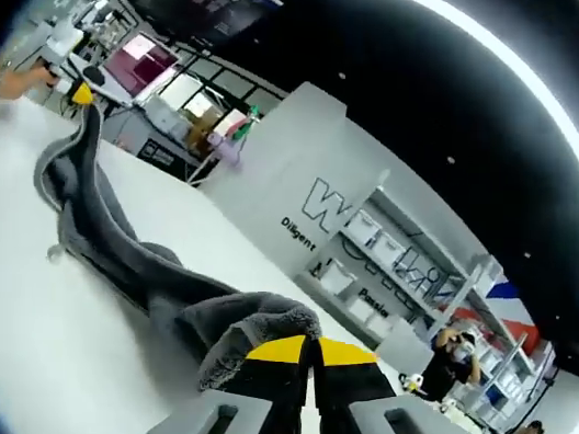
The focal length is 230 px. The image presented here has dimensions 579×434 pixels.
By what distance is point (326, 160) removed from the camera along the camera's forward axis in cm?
287.8

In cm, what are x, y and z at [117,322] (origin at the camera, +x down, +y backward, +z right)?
(10.9, -18.1, -19.0)

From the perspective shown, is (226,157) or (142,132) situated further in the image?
(226,157)

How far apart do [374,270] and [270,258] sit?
4.183 feet

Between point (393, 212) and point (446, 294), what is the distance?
1.387m

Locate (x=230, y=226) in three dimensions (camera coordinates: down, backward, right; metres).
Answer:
(0.043, -1.097, -0.283)

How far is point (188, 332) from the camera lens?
0.241 meters

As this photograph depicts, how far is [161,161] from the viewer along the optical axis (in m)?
2.245

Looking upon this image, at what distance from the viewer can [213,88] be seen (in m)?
3.935

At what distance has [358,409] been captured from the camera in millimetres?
56

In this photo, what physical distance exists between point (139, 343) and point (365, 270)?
271.5 centimetres

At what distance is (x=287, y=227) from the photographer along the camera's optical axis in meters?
2.834

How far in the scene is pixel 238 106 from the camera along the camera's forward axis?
3789mm

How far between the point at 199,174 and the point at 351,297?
2.333m

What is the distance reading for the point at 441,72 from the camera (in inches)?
54.29

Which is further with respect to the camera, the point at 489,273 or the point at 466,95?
the point at 489,273

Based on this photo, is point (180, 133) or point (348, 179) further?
point (348, 179)
